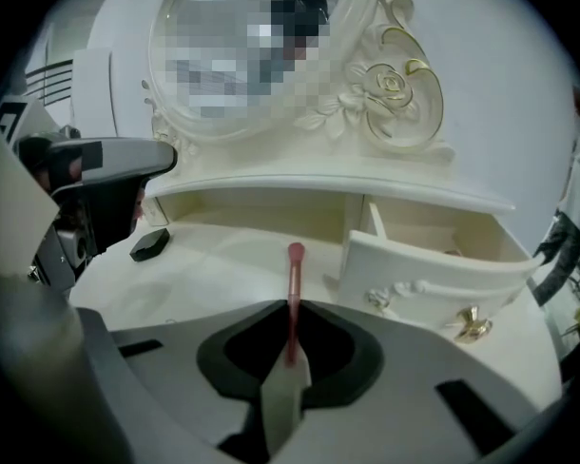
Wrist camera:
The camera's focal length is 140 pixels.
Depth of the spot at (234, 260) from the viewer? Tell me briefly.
16.8 cm from the camera.
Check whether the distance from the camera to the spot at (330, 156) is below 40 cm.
Yes
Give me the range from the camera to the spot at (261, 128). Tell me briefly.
19.6 cm.
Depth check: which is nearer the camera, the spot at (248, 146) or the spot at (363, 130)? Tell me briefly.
Going with the spot at (363, 130).
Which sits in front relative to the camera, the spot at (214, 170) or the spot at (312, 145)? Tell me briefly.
Looks like the spot at (312, 145).
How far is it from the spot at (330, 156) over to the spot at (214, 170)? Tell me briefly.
24.3 cm
